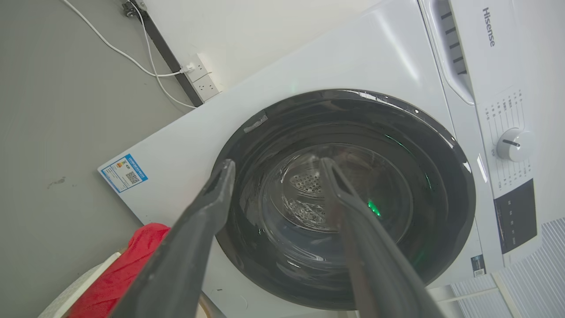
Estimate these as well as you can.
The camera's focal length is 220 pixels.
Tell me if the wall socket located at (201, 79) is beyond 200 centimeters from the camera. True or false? false
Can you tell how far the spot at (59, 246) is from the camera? 41.5 centimeters
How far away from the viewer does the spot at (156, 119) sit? 82.3 centimeters
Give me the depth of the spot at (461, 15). 30.4 centimeters
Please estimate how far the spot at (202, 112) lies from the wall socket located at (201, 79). 74.0 centimeters
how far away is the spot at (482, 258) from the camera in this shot 46.3 centimeters
